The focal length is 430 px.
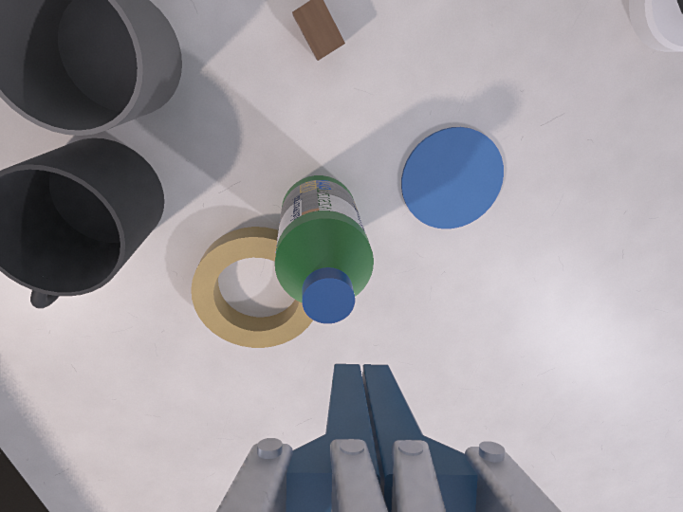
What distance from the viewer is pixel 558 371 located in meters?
0.484

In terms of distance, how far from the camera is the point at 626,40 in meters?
0.340

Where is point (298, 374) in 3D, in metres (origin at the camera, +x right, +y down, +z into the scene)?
(-0.046, 0.126, 0.455)

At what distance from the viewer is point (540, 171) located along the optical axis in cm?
38.1

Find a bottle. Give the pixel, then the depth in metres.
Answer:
[323,248], 0.258 metres

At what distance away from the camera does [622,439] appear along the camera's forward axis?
542 millimetres

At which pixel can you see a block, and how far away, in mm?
(318,27), 291 mm

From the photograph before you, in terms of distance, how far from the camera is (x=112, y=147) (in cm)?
32.6

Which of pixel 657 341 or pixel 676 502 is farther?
pixel 676 502

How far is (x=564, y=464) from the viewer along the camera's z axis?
1.815ft

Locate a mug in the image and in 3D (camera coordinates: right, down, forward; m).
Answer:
(86, 62), at (-0.185, -0.141, 0.312)

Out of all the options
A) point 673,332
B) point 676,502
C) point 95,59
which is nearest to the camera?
point 95,59

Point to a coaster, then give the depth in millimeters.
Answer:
[452,177], 372 millimeters

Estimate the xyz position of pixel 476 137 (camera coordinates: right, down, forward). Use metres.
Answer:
(0.113, -0.099, 0.359)

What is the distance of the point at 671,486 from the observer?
59.3 centimetres

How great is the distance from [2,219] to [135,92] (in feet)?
0.461

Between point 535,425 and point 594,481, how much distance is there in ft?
0.498

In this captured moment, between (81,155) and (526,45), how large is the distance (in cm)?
33.8

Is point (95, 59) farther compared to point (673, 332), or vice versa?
point (673, 332)

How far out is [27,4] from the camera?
10.11 inches

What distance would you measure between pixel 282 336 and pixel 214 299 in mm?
71
